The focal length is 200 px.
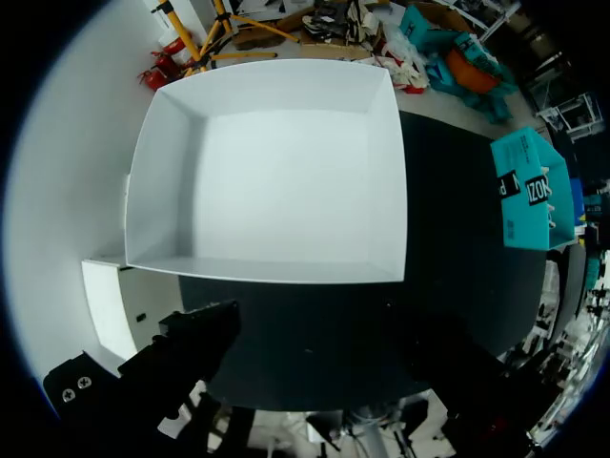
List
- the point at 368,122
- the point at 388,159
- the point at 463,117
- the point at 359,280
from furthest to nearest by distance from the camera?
1. the point at 463,117
2. the point at 368,122
3. the point at 388,159
4. the point at 359,280

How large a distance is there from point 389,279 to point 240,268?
0.198 metres

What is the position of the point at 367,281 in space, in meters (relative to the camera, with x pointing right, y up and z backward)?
(0.065, -0.053, -0.220)

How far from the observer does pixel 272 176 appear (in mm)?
341

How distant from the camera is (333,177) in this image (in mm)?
342

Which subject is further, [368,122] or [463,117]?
[463,117]

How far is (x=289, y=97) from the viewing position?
0.299m

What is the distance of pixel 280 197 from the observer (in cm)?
34.2

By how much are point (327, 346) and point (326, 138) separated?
0.392 metres

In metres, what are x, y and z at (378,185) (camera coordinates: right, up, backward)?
(0.103, 0.074, -0.288)

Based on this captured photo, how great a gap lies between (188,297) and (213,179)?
24.0 cm

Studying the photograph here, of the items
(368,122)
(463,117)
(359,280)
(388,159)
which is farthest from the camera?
(463,117)

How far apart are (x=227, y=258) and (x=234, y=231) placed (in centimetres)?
5.1

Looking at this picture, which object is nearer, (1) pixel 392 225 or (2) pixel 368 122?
(1) pixel 392 225

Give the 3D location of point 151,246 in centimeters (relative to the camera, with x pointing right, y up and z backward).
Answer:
(-27.6, -2.1, -26.7)

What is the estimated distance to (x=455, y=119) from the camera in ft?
3.527

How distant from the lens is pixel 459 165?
1.135ft

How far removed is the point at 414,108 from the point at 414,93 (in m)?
0.153

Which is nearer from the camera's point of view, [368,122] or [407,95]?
[368,122]

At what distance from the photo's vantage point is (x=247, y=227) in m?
0.342

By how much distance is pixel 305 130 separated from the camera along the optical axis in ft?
1.112

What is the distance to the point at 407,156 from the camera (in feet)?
1.129

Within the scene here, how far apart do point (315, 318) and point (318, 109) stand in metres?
0.392
